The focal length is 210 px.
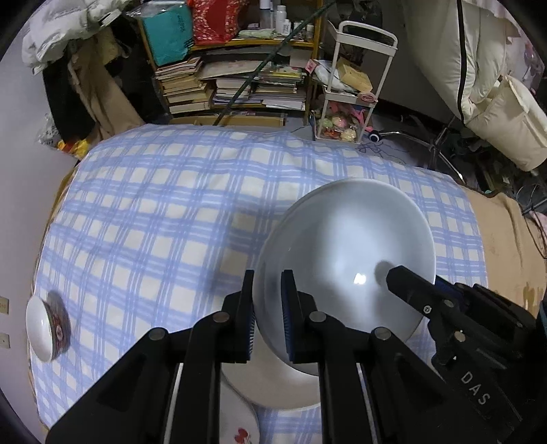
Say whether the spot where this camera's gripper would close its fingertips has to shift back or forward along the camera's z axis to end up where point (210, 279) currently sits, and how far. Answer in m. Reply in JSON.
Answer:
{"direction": "forward", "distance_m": 0.100}

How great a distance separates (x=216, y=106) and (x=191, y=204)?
2.543 feet

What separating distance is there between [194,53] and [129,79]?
1.110 feet

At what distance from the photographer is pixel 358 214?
0.131 meters

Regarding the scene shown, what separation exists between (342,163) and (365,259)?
8.33 inches

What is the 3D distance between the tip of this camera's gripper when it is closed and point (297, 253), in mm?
23

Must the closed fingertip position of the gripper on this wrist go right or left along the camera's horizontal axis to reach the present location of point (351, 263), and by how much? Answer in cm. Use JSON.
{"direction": "right", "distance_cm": 5.8}

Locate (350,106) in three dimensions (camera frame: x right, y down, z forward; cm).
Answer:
(40.4, -59.2, 90.5)

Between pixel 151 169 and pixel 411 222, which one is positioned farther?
pixel 151 169

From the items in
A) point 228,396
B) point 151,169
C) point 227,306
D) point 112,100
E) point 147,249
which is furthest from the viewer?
point 112,100

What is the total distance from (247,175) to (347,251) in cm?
19.4

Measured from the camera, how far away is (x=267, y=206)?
10.84 inches

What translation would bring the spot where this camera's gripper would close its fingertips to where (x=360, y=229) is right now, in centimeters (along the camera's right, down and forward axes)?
(6.2, -3.0, 0.6)

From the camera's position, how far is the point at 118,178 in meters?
0.296

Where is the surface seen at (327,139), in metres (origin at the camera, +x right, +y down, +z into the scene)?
(0.239, -0.355, 0.833)

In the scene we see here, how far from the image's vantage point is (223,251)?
0.807 feet

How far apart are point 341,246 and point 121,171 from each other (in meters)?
0.373

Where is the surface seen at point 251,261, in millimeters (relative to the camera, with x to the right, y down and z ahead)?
(-23, 46, 245)

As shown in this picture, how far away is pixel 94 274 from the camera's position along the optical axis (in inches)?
8.64

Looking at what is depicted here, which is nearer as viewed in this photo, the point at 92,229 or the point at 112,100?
the point at 92,229

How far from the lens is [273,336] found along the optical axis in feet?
0.329

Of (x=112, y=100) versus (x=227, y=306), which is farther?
(x=112, y=100)

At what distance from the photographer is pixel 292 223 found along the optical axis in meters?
0.121

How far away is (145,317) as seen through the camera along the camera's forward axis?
0.208 meters

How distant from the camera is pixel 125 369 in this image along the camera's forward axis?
0.043m

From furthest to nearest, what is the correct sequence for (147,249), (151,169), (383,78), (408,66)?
(408,66) → (383,78) → (151,169) → (147,249)

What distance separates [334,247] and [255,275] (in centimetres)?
6.7
